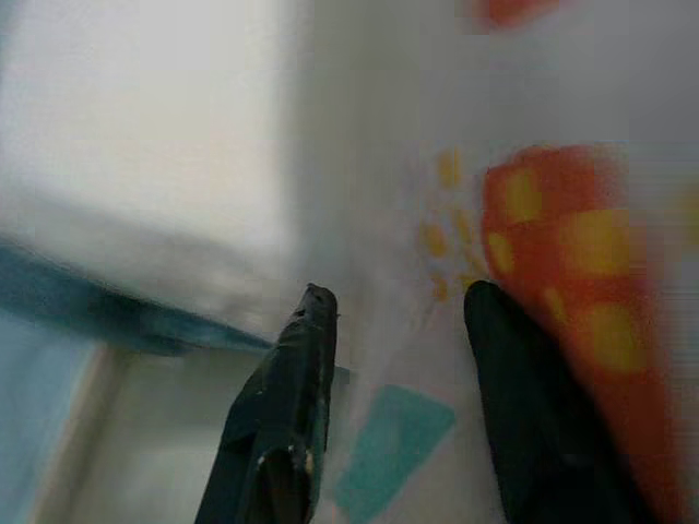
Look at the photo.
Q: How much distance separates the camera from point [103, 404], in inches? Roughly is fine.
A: Approx. 33 in.
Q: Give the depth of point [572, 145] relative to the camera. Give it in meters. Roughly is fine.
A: Approx. 0.08 m.
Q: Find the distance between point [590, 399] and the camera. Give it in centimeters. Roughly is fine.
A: Approx. 7 cm.
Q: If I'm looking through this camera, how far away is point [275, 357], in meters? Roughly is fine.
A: Approx. 0.08 m.
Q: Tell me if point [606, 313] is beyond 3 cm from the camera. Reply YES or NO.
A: YES.
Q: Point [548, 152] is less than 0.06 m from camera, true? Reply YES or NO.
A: NO.
